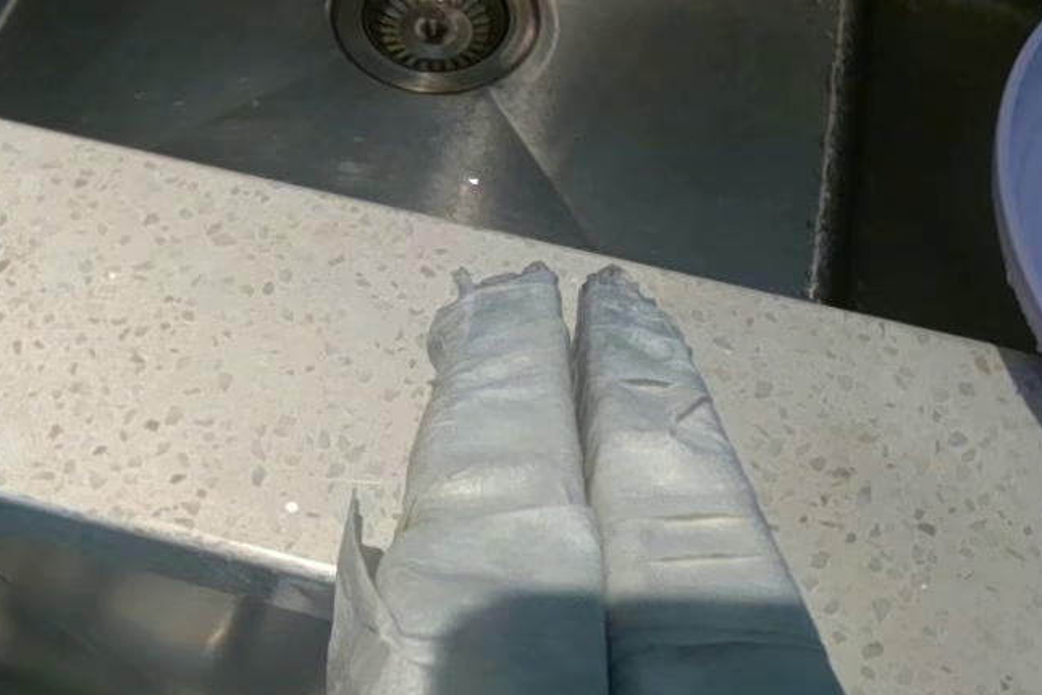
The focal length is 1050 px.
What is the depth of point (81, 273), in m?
0.26
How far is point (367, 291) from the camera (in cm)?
26.5
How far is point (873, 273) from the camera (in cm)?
48.5
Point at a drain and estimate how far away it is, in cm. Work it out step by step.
Position in the image: (432, 8)
Opposite edges: (331, 16), (537, 16)
Size in pixels = 537 - 331 = 206 px
Physical size ≈ 12.4 cm
Depth = focal length * physical size / size in pixels = 1050 * 12.4 / 206 = 63.2 cm
